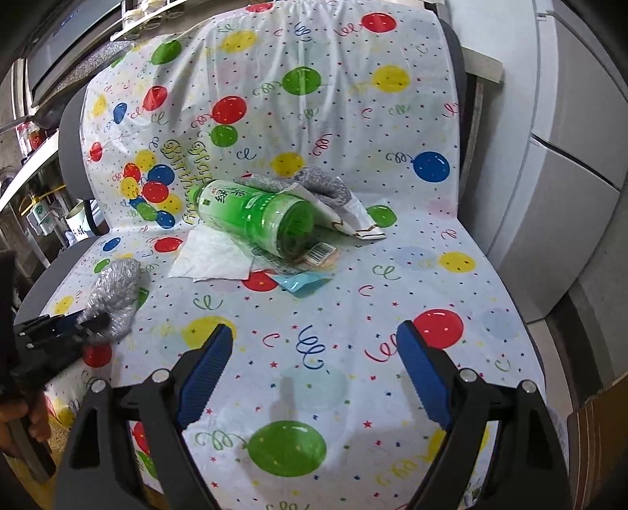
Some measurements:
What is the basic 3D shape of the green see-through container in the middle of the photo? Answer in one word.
Cylinder
How much distance separates the camera from point 132,286, in meters?
I'd estimate 0.218 m.
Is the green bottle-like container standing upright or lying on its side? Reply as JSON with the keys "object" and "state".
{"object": "green container", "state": "lying on its side"}
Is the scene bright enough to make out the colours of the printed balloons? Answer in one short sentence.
Yes, the scene is well lit and the balloon colours are clear.
Which is farther away in this picture, the balloon-print cover seen at 353,275 or point 424,427?
I'd go with the balloon-print cover seen at 353,275.
